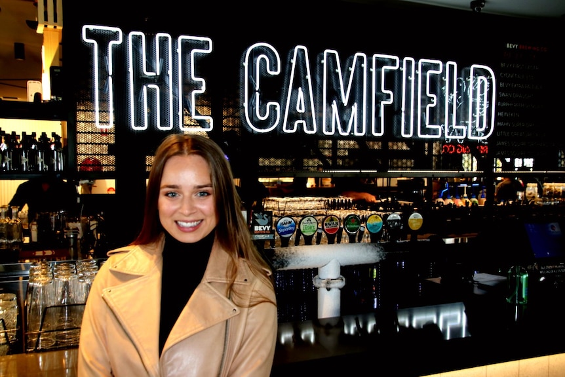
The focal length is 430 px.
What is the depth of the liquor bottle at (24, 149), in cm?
370.1
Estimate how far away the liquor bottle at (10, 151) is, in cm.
365.6
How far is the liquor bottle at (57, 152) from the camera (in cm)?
379.3
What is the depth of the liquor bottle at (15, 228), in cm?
332.4
